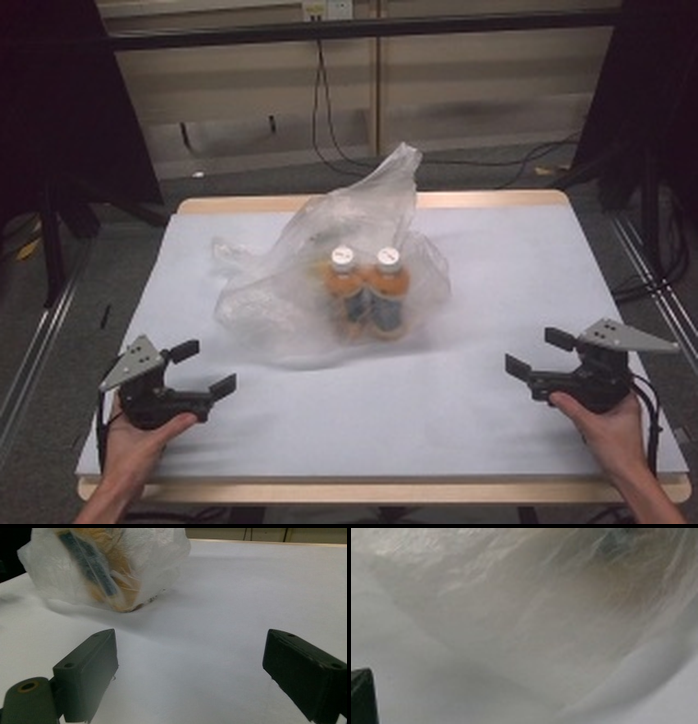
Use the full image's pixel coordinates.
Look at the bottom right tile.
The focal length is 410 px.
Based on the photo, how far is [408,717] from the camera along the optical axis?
7.02 inches

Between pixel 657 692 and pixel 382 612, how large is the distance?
16.3 cm

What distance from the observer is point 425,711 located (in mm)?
182

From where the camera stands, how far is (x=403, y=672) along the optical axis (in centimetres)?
20.2

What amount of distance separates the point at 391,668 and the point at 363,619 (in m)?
0.048

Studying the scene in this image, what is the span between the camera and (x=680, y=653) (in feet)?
0.792

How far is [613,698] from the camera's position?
203 mm

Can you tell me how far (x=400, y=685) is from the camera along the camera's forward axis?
0.639 feet

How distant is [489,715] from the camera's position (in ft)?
0.606

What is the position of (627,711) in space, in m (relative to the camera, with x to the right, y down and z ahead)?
(0.050, 0.042, 0.196)

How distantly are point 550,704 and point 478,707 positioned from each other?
34 mm

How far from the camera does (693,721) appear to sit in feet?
0.647

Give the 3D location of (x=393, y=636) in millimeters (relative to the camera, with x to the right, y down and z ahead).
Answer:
(-72, 6, 225)
